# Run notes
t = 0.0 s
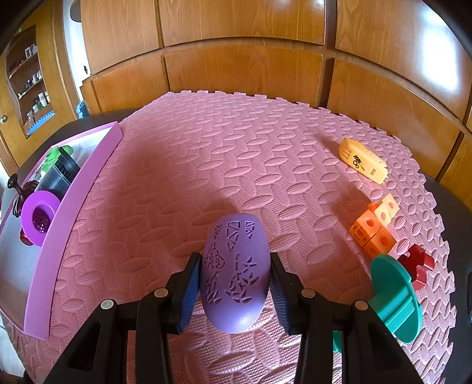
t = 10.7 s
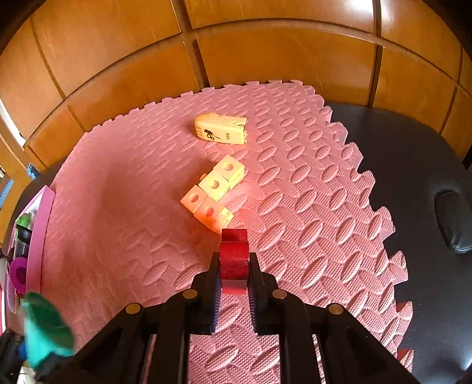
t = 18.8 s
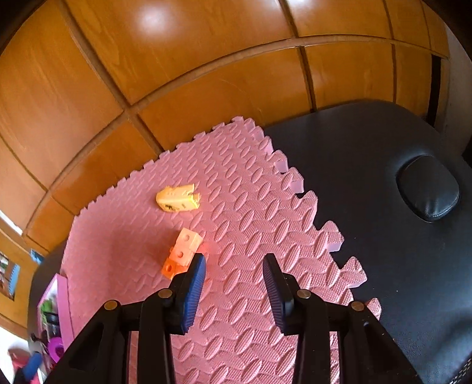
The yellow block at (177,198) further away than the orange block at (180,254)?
yes

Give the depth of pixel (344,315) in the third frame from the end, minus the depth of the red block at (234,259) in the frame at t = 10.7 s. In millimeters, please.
-37 millimeters

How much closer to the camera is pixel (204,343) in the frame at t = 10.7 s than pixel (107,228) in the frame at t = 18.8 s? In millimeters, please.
206 millimeters

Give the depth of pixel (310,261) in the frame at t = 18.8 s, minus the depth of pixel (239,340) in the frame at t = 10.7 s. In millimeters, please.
60 millimeters

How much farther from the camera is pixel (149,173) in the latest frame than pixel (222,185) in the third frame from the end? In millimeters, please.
193 millimeters

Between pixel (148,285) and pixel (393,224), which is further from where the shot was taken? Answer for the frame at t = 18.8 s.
pixel (148,285)

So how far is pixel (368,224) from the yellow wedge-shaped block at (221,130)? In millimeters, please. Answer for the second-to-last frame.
176 millimeters

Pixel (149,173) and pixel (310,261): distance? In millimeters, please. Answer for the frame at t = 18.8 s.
350 millimeters

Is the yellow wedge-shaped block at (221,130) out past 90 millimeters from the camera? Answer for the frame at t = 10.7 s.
yes

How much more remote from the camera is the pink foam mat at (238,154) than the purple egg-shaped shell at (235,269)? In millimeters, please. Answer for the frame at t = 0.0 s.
117 millimeters

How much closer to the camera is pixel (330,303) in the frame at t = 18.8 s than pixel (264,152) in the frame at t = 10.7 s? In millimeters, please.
129 millimeters

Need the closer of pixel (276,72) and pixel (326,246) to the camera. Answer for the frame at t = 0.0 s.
pixel (326,246)

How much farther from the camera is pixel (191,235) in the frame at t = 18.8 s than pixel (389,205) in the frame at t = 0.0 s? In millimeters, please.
67 millimeters

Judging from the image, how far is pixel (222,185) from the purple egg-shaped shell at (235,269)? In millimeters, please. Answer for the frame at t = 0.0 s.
97 millimeters

